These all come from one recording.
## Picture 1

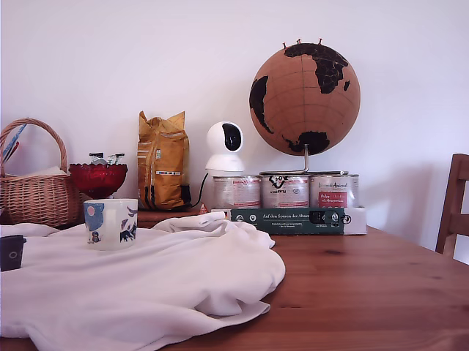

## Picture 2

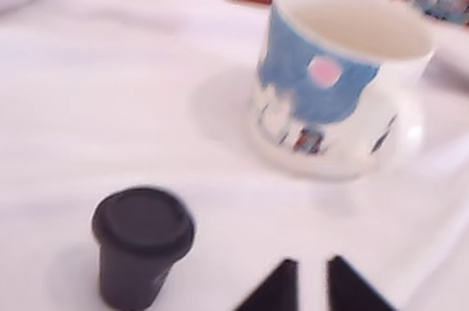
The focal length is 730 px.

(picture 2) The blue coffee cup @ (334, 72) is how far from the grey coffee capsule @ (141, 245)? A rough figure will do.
Looks like 5 inches.
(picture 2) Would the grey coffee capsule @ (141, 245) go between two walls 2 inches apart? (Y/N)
Y.
